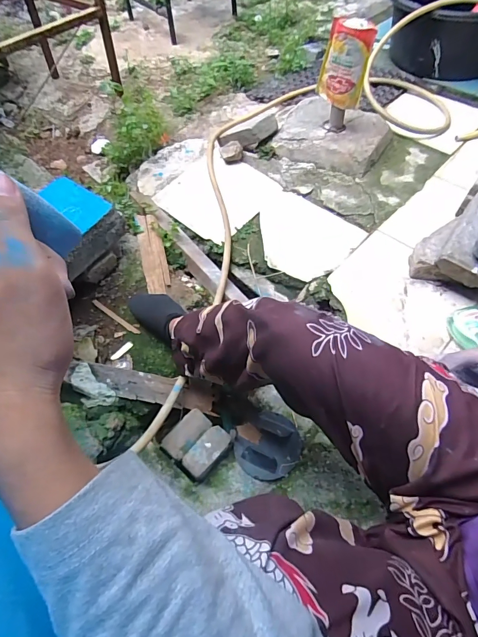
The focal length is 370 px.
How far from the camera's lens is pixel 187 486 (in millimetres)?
734

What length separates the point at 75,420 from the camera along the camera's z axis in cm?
71.2

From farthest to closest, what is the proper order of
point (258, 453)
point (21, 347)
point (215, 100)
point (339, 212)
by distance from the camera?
point (215, 100), point (339, 212), point (258, 453), point (21, 347)

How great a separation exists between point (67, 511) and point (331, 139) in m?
1.133

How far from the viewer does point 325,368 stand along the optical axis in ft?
1.282

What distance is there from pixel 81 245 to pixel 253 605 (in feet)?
2.527

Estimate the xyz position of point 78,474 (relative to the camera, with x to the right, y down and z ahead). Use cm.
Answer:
(-7.3, 7.1, 16.9)

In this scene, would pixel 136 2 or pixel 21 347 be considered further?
pixel 136 2

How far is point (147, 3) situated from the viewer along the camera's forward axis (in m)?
1.813

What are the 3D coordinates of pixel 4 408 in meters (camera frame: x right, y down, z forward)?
(-0.099, 0.038, 0.156)

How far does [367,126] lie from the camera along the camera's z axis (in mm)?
1102

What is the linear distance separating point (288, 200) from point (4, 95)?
1.292 m

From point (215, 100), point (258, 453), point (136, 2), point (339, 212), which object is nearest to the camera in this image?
point (258, 453)

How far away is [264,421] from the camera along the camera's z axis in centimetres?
78.3

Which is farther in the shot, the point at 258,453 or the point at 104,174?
the point at 104,174

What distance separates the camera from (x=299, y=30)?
162.0 cm

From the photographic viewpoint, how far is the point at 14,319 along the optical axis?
0.527 feet

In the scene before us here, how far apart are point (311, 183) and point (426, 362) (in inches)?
30.11

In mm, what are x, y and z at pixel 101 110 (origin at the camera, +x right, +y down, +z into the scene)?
(-508, -769, 1372)

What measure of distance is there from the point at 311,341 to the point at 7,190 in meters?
0.300

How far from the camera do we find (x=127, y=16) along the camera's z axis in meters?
1.807

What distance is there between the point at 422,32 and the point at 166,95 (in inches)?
35.40
